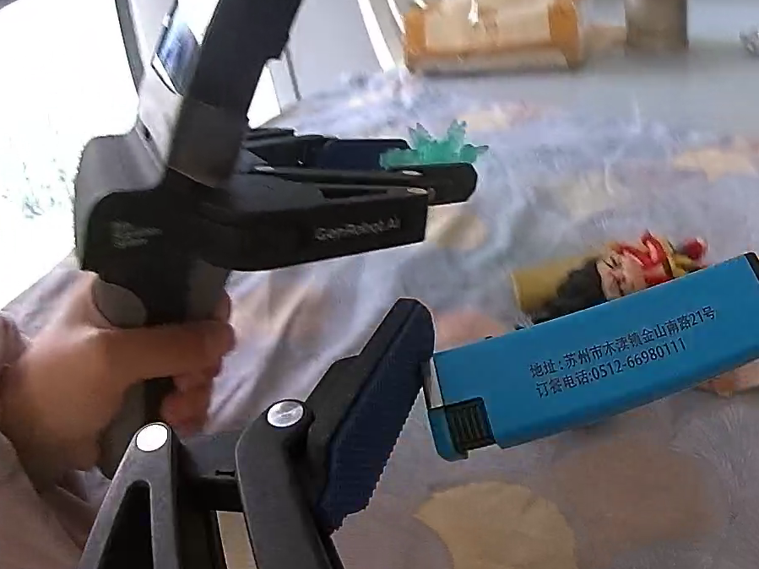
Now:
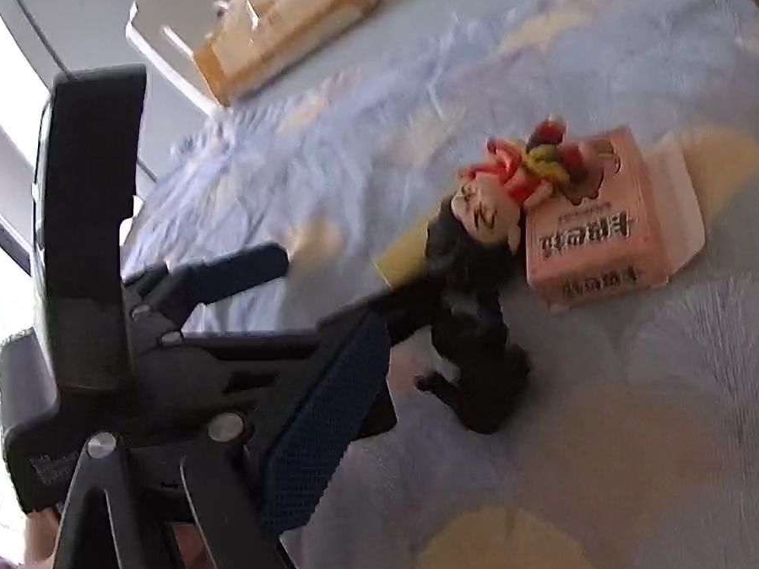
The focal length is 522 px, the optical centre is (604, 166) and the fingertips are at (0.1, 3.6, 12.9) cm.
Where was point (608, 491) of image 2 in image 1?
[616, 513]
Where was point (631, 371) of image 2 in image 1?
[675, 440]
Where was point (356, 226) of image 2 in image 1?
[502, 236]
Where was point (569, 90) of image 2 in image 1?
[719, 222]
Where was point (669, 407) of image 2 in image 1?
[691, 477]
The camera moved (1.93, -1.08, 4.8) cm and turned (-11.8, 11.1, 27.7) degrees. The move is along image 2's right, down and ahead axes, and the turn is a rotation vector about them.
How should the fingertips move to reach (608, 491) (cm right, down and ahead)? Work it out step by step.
Same point in image 1: (616, 513)
Lens distortion: significant, but it mostly cancels in the depth
Corrected for the turn = (616, 513) rotated by (11.8, -11.1, -27.7) degrees = (641, 358)
Disparity in y = 358 - 491 = -133 px
Pixels from centre = 358 - 166 = 192 px
Depth = (focal length * move down - pixels from centre * move ahead) / disparity = (522 * (-1.08) - 192 * 4.8) / (-133) = (-563.76 - 921.6) / (-133) = -1485.36 / (-133) = 11.2 cm
Right of the camera ~ 0.1 cm
Down from the camera ~ 8.1 cm
Offset = (right, down, depth) - fingertips = (0.1, 8.1, 11.2) - (0.1, 3.6, 12.9) = (0.0, 4.5, -1.7) cm
Between the fingers? no
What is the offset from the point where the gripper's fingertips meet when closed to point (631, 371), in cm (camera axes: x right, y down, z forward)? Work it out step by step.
Same point in image 1: (675, 440)
Lens distortion: too large to triangulate
Estimated depth ~ 14.3 cm
Right of the camera ~ 0.8 cm
Down from the camera ~ 5.9 cm
Offset = (right, down, depth) - fingertips = (0.8, 5.9, 14.3) - (0.1, 3.6, 12.9) = (0.7, 2.3, 1.4) cm
Between the fingers? no
